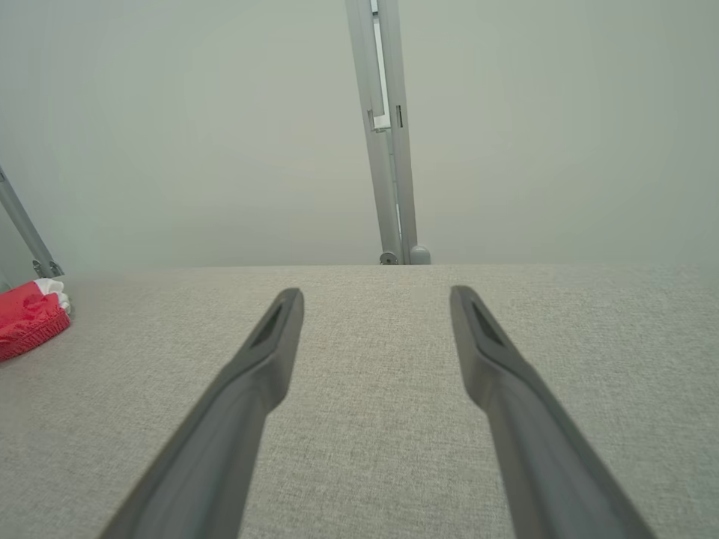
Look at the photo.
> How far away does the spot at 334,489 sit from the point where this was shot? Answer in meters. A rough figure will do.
Roughly 0.19 m from the viewpoint.
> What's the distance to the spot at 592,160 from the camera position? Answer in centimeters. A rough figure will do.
I'd say 58 cm.
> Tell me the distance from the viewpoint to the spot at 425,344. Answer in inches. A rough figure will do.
The spot at 425,344 sits about 11 in away.
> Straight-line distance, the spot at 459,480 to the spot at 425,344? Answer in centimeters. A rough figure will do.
I'd say 11 cm.
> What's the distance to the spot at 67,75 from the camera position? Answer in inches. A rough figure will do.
About 29 in.
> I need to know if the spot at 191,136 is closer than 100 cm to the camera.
yep
